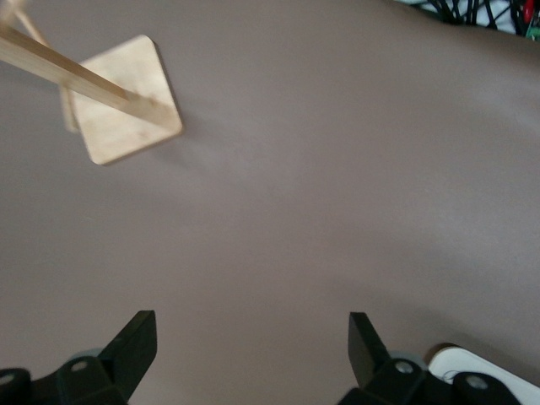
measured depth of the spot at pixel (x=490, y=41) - 17.9 inches
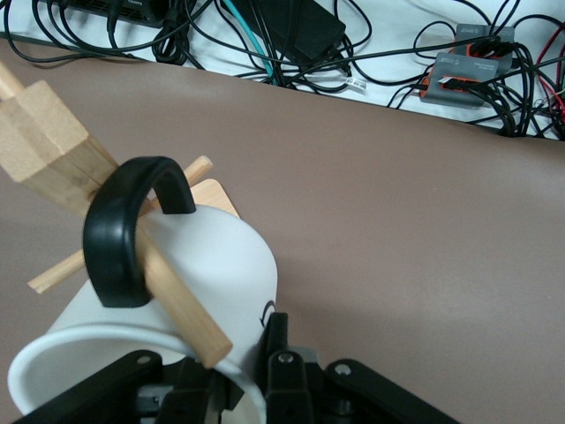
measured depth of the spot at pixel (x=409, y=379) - 16.8 inches
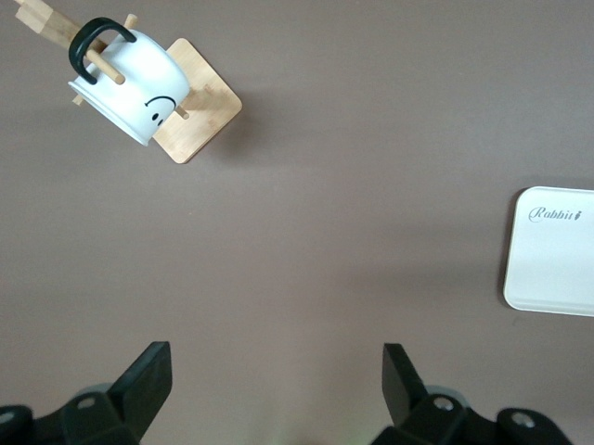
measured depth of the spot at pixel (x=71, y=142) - 26.0 inches
